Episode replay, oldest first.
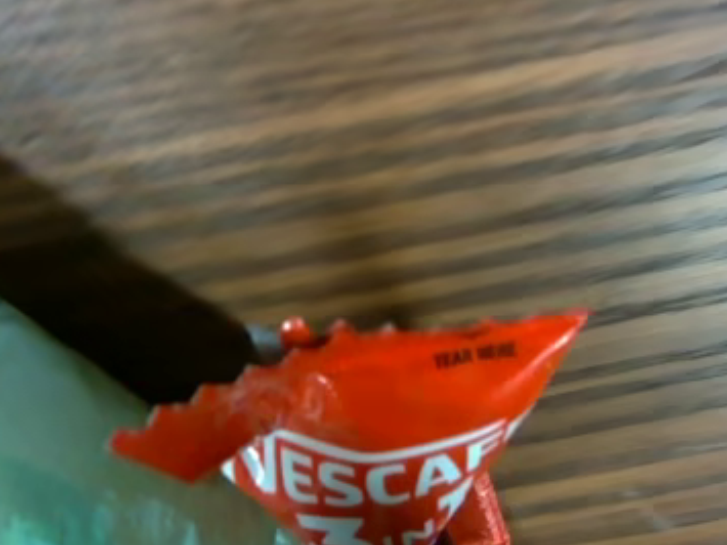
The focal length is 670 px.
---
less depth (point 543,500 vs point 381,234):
point 381,234
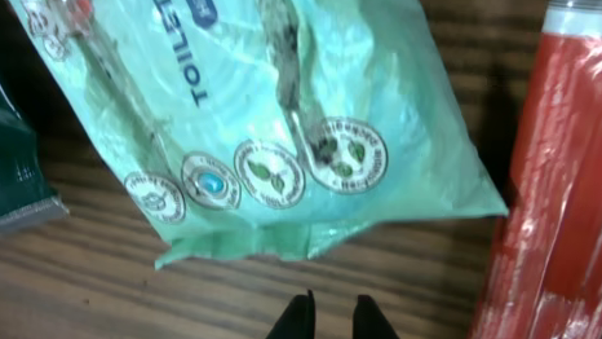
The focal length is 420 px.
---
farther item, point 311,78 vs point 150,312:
point 150,312
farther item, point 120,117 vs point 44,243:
point 44,243
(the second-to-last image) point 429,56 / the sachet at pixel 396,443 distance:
1.4 inches
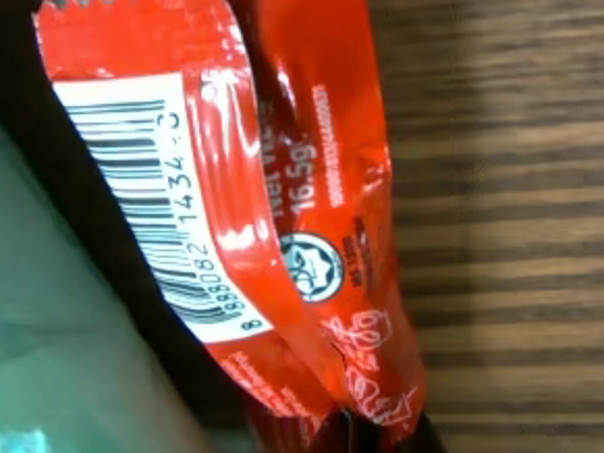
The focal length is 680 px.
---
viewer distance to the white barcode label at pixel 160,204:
2.9 inches
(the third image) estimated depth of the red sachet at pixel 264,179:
2.6 inches
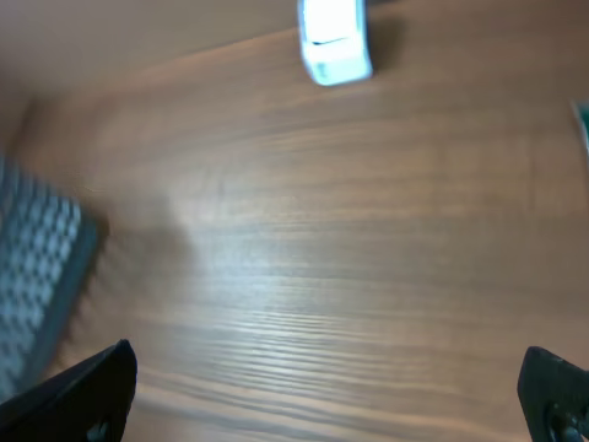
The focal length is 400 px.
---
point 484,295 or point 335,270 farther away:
point 335,270
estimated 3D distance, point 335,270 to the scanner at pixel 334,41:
13.0 inches
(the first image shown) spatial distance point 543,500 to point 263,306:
2.0 inches
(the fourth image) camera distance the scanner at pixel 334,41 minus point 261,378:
3.0 inches
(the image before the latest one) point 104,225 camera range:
3.7 inches
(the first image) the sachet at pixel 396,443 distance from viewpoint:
2.5 inches
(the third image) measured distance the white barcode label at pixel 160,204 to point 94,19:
0.8 inches
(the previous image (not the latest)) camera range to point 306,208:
2.7 inches
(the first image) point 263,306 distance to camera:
2.8 inches
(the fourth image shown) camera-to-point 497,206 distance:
17.4 inches
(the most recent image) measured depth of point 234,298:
21.8 inches
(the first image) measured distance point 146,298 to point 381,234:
1.0 inches
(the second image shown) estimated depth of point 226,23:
2.6 inches
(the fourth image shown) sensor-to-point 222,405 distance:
19.8 inches
